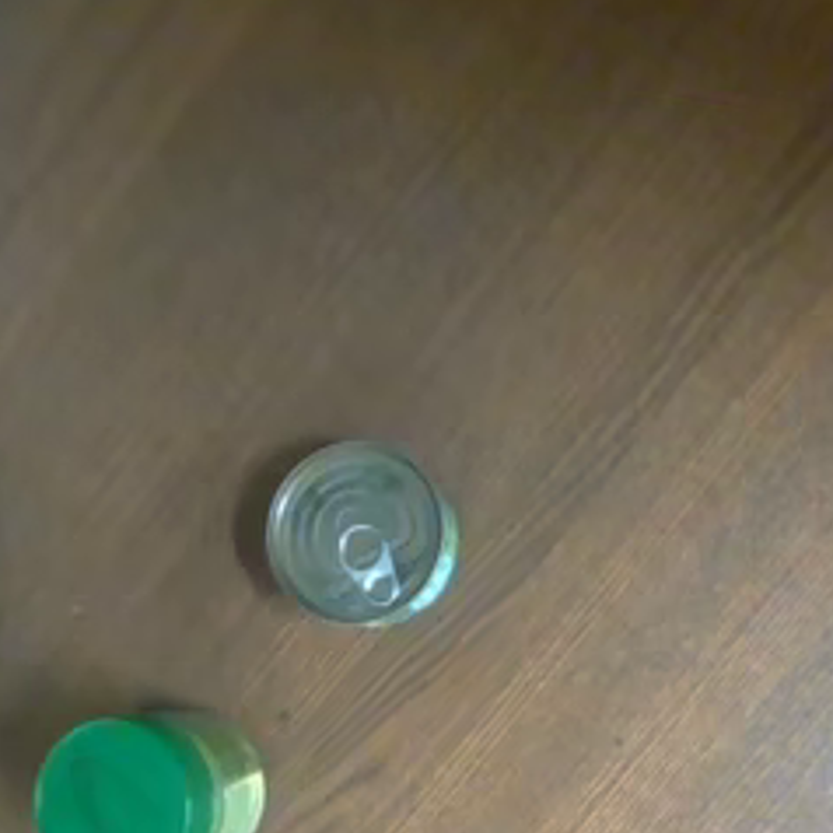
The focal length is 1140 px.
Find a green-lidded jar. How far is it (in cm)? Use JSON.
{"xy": [152, 778], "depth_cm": 42.3}
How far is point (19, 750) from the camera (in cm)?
53.7
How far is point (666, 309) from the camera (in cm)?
46.8
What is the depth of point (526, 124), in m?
0.499
